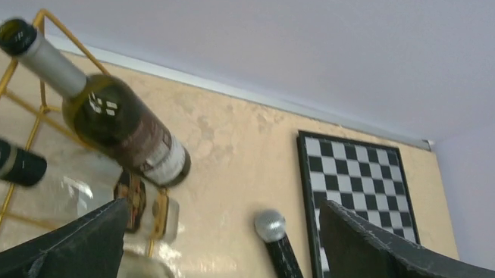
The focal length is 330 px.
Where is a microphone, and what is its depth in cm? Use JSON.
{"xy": [270, 220], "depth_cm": 52.3}
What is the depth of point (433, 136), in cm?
91.1
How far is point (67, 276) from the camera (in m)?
0.093
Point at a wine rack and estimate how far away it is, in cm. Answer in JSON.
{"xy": [40, 111], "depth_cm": 44.1}
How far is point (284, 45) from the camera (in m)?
0.546
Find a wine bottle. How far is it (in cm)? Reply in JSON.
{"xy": [109, 117], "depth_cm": 31.1}
